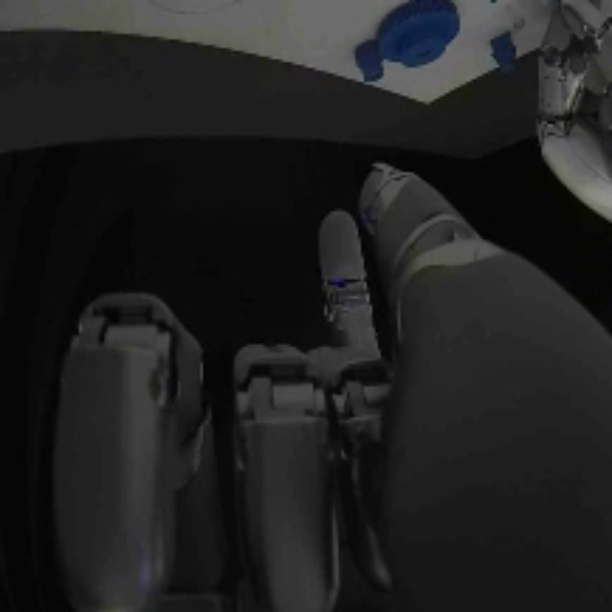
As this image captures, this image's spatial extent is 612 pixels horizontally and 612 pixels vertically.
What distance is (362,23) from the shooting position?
23.7 centimetres

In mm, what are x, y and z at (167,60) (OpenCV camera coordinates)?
(-96, -123, 227)

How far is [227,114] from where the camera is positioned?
0.324 meters

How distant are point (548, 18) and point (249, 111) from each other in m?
0.273

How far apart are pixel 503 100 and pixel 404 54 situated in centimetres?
29.3

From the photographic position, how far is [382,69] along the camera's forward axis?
0.264 m

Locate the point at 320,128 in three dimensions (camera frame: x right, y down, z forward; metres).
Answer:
(0.010, -0.161, 0.419)

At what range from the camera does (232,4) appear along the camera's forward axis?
0.632ft

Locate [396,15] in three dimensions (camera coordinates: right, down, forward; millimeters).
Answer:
(51, -159, 225)

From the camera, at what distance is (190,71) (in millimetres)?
248

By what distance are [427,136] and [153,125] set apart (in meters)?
0.411

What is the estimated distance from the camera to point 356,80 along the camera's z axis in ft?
1.056

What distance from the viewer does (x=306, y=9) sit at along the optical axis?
21.2 cm

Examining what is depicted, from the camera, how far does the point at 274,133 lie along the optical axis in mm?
400

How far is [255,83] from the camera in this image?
0.287 meters
